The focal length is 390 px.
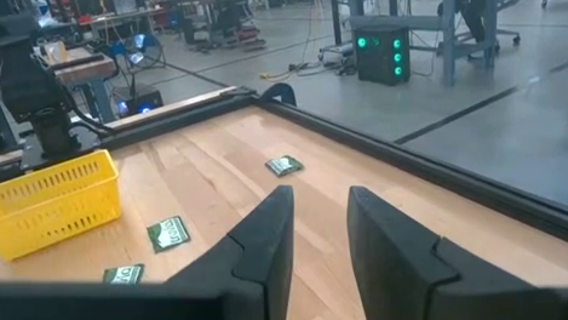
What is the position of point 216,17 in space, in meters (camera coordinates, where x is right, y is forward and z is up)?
(-0.749, 4.230, 1.568)

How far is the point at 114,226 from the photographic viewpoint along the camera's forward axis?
1.532ft

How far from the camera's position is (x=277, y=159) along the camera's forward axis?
1.851ft

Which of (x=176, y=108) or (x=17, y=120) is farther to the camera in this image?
(x=176, y=108)

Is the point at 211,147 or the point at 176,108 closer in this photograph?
the point at 211,147

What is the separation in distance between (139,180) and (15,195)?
0.512 feet

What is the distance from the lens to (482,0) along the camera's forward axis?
3217 mm

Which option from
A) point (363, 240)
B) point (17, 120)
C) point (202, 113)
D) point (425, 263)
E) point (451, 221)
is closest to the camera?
point (425, 263)

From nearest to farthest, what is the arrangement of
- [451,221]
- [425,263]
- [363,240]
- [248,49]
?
1. [425,263]
2. [363,240]
3. [451,221]
4. [248,49]

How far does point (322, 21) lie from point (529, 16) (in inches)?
81.60

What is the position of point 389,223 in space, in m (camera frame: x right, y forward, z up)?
(0.021, 0.080, -0.013)

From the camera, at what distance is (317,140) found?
1.993 ft

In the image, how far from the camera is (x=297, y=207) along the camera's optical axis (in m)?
0.443

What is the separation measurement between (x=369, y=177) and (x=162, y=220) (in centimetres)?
25.4

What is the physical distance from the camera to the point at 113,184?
0.456 m

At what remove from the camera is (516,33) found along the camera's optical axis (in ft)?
11.934

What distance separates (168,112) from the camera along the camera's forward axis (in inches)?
31.66

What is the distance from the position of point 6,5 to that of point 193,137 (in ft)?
1.104

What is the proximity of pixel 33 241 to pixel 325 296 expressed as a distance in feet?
1.087

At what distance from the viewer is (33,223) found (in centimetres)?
42.3

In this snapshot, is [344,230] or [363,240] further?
[344,230]

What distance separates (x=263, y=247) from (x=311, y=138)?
54.6cm

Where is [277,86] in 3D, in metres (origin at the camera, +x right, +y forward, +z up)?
(-0.013, 0.786, 0.149)
